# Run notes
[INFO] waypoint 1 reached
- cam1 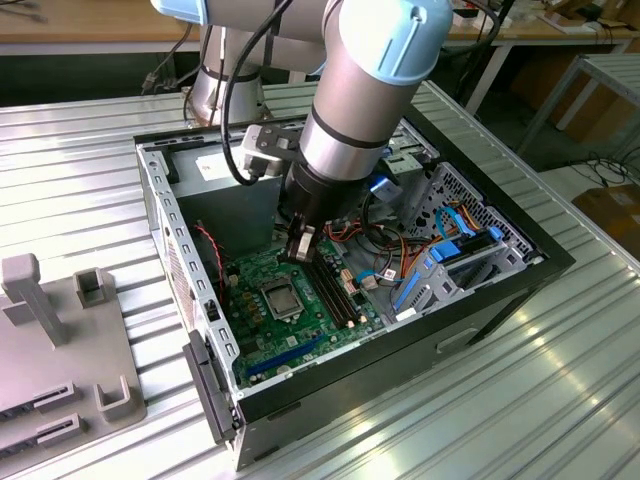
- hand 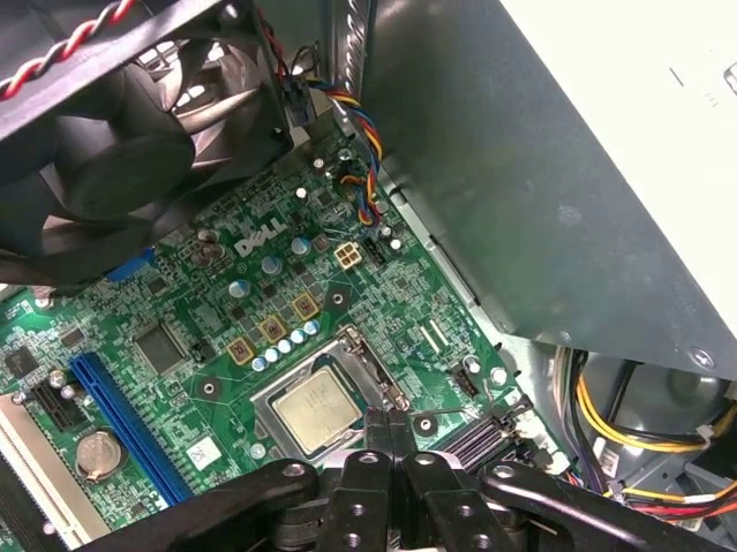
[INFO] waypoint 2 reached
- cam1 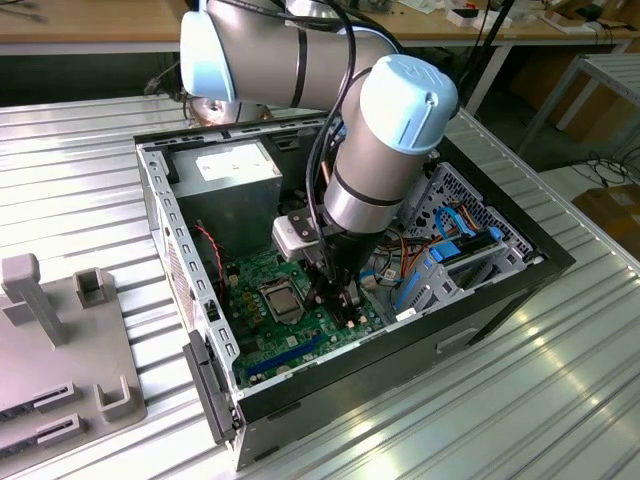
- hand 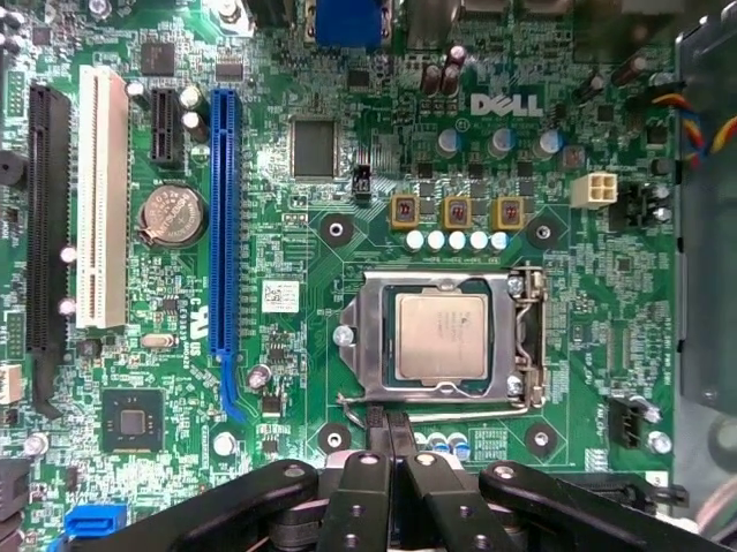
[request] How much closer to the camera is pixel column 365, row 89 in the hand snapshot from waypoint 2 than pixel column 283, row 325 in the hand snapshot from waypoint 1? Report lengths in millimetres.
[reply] 50 millimetres
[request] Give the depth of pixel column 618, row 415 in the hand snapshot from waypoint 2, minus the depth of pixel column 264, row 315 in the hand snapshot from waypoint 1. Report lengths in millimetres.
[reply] -60 millimetres
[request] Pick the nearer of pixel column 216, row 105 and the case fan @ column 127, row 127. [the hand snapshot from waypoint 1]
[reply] the case fan @ column 127, row 127
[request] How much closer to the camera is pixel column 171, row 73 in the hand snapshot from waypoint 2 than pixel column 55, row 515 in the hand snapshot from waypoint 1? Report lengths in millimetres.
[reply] 33 millimetres
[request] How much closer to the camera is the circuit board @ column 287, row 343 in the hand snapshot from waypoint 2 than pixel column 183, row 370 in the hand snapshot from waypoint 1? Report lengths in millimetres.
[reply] 54 millimetres
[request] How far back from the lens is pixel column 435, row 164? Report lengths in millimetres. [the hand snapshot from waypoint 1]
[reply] around 171 millimetres
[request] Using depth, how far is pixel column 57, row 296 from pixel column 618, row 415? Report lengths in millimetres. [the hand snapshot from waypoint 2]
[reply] around 200 millimetres
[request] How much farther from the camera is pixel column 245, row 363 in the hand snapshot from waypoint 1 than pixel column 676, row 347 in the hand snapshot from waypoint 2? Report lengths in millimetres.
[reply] 44 millimetres
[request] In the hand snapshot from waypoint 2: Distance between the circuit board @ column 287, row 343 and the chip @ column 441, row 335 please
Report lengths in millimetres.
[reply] around 54 millimetres
